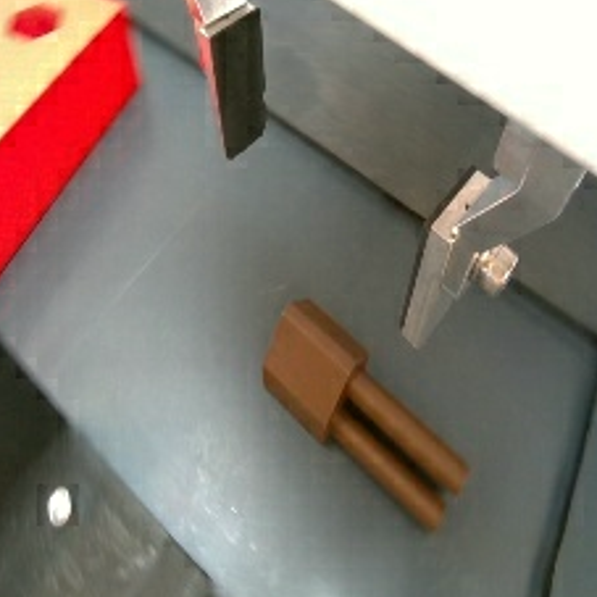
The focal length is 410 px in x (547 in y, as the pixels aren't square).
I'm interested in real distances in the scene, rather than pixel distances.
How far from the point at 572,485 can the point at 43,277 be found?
12.25 inches

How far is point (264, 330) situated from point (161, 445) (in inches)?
2.85

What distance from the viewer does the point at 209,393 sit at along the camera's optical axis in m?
0.22

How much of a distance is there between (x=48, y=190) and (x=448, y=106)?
0.26 m

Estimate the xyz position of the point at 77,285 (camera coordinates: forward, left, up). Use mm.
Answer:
(249, 134, 6)

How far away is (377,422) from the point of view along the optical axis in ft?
0.62

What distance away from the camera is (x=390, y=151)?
0.28 m

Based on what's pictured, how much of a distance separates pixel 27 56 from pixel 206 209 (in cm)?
13.4

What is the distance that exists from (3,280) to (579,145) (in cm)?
29.0

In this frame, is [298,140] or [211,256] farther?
[298,140]

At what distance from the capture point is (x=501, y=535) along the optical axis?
19.7 centimetres

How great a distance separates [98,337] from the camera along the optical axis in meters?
0.23

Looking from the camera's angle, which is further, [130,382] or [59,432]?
[130,382]

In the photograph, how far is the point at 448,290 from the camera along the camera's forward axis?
0.12 metres

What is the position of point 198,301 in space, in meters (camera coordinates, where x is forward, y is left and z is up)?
(0.248, 0.060, -0.001)

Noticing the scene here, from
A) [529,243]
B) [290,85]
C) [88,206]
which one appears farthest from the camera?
[290,85]

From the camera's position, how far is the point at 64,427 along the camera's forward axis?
205 mm

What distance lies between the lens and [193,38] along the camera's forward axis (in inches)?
13.34

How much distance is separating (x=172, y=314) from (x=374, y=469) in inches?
5.22

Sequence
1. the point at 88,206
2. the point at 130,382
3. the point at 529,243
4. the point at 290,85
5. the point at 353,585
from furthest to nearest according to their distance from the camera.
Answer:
the point at 290,85 > the point at 88,206 > the point at 529,243 > the point at 130,382 > the point at 353,585

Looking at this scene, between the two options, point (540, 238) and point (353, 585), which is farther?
point (540, 238)

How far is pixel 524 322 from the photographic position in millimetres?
249

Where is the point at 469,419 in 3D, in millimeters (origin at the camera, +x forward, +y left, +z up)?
(221, -93, -49)
